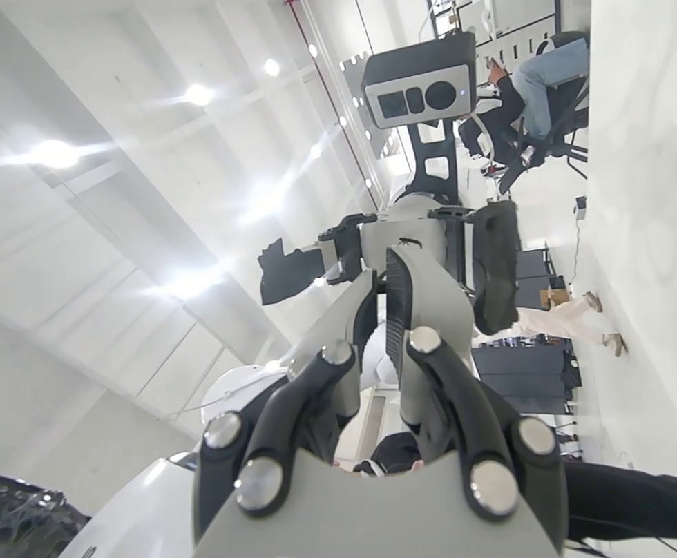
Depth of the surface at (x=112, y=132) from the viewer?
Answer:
approx. 399.4 centimeters
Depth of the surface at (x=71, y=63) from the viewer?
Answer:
approx. 374.7 centimeters
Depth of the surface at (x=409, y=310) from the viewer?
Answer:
approx. 9.8 centimeters
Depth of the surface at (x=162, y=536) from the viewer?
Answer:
approx. 36.5 centimeters
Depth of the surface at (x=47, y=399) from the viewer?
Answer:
approx. 366.7 centimeters
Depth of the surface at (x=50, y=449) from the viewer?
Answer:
approx. 367.6 centimeters
